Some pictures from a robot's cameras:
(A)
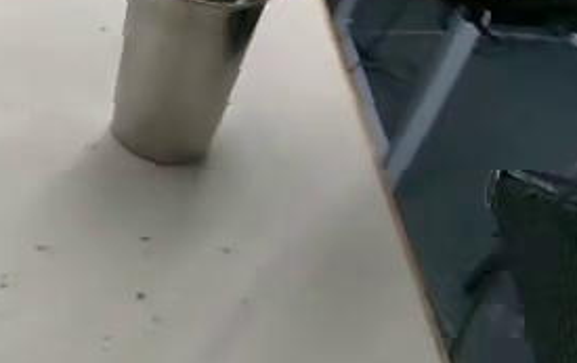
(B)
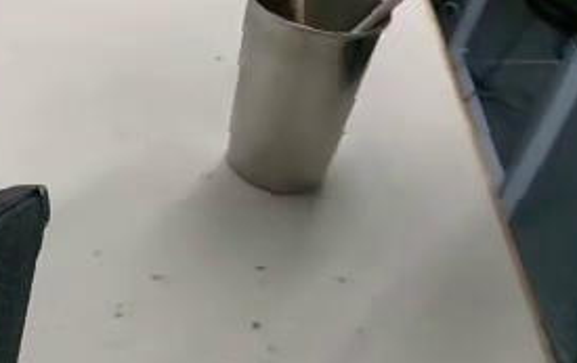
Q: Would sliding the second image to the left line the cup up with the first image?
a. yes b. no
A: a. yes
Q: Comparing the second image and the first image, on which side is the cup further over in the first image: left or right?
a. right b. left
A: b. left
